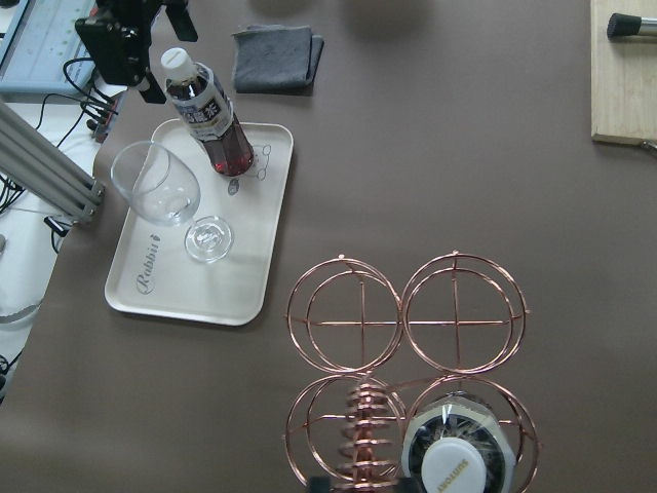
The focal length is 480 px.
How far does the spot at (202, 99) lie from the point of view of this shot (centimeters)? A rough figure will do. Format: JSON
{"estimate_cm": 54}

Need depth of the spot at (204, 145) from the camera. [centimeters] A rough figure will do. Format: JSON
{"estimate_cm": 62}

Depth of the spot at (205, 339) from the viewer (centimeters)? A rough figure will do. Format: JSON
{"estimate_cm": 61}

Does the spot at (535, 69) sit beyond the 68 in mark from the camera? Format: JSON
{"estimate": false}

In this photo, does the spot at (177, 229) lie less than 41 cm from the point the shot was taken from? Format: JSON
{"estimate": false}

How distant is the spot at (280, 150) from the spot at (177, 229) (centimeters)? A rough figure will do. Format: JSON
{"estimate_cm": 19}

